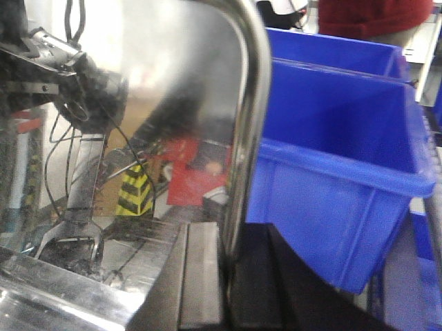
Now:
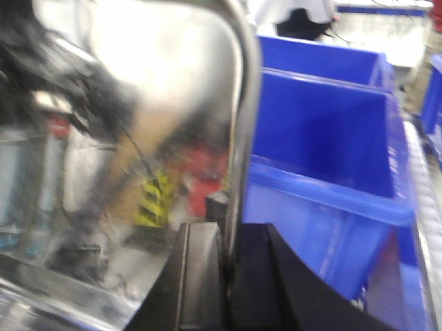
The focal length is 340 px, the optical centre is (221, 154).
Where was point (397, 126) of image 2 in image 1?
[415, 113]
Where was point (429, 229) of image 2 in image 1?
out of view
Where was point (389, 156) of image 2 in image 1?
[409, 138]
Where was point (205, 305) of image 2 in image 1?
on the gripper
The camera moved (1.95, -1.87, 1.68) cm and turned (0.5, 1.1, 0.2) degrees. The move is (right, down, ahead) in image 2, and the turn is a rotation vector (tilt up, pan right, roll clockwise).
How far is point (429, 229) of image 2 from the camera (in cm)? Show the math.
Same point in image 1: out of view, so can't triangulate
Depth ≈ 48.3 cm
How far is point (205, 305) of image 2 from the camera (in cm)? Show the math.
Same point in image 1: it moves with the camera, so can't triangulate
Depth ≈ 8.2 cm
